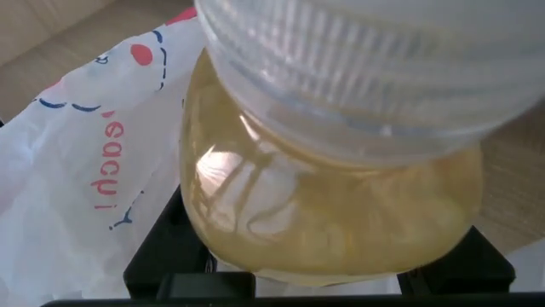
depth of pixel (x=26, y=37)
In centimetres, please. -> 46.7 centimetres.
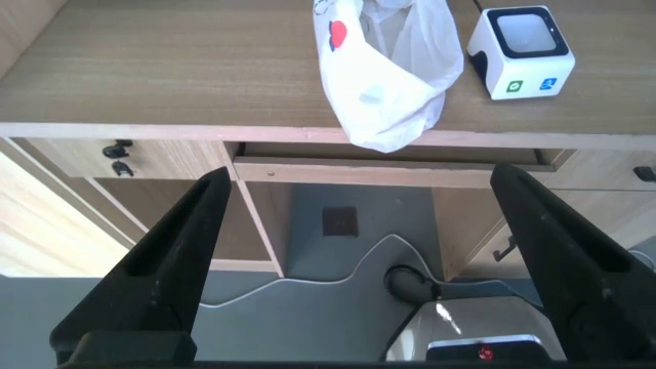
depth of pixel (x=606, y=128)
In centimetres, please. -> 43.4 centimetres.
